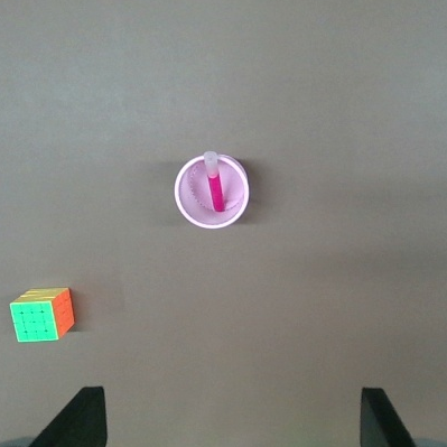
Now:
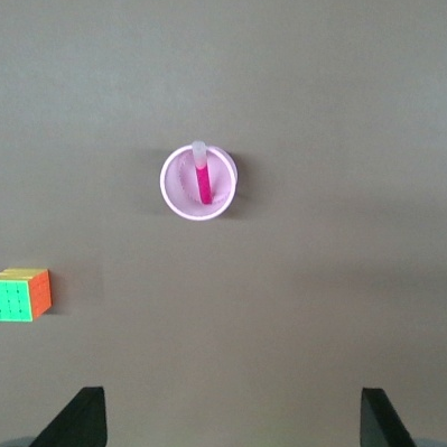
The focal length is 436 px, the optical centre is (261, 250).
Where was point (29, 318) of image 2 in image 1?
[55, 337]
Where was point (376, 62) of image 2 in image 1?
[377, 58]
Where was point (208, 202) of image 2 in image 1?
[222, 209]
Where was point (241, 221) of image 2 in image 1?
[255, 225]
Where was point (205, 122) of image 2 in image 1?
[212, 131]
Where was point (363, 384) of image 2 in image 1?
[387, 377]
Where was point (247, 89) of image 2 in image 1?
[251, 95]
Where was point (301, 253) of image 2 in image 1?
[316, 252]
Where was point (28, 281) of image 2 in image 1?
[51, 301]
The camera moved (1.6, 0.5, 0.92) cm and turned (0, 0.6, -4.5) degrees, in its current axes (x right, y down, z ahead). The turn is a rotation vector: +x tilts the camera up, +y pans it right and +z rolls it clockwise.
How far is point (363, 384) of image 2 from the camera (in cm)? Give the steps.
Match in image 1: (387, 377)
Lens distortion: small
With the camera's turn undone = (387, 377) rotated by (0, -0.6, 4.5) degrees = (372, 386)
Shift in x = 372 - 363 = 9 px, too small to triangulate
Depth ≈ 68.8 cm
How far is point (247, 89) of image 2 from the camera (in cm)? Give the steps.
Match in image 1: (251, 95)
Lens distortion: small
With the camera's turn undone = (251, 95) rotated by (0, -0.6, 4.5) degrees = (259, 94)
Shift in x = 259 - 247 = 12 px
Pixels from centre = 259 - 261 = -2 px
Depth = (focal length · move right - pixels from centre · move ahead) / shift = (436 · 1.6 - (-2) · 0.92) / 12 = (697.6 - (-1.84)) / 12 = 699.44 / 12 = 58.3 cm
